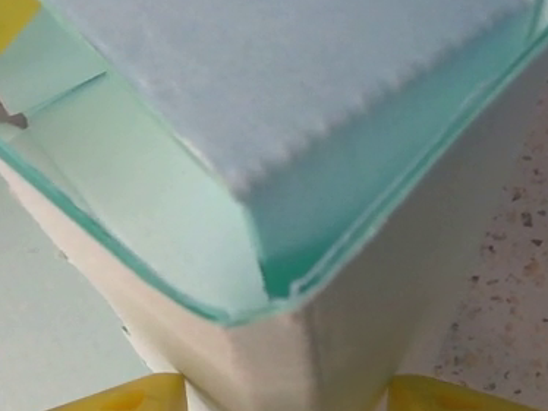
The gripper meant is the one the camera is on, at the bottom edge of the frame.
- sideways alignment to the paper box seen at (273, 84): left: 0.002 m
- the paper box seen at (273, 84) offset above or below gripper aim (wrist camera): up: 0.055 m
